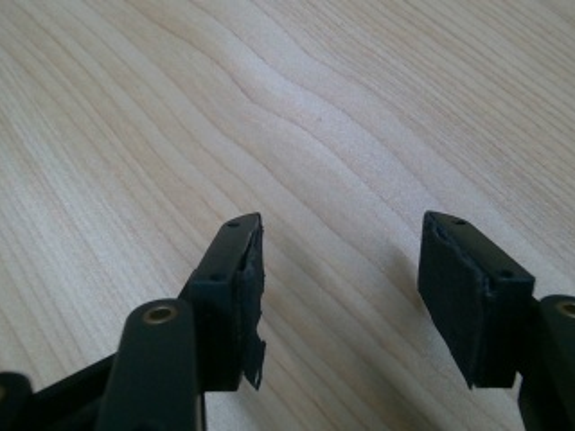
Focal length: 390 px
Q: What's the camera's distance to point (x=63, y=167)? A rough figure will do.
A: Estimated at 13 cm.
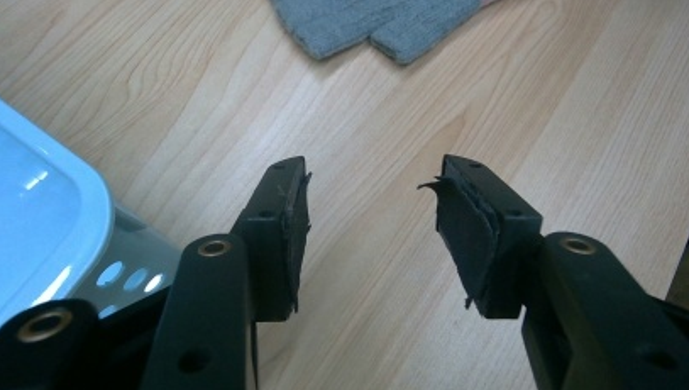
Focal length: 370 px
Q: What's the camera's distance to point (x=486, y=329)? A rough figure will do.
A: Estimated at 16 cm.
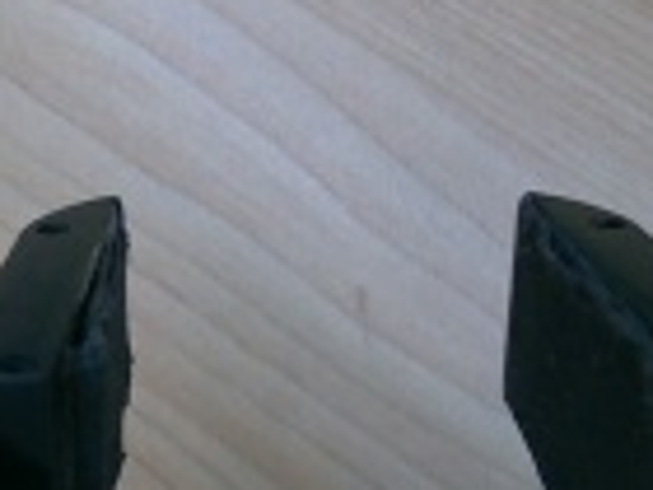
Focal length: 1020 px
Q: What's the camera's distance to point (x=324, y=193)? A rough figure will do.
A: Estimated at 17 cm.
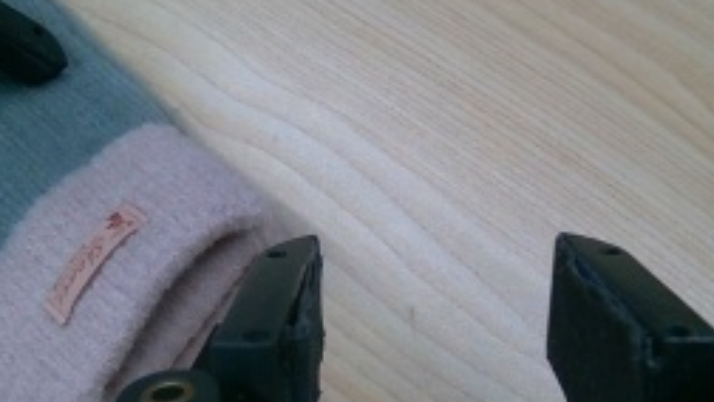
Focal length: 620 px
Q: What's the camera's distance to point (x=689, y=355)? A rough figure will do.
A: Estimated at 7 cm.
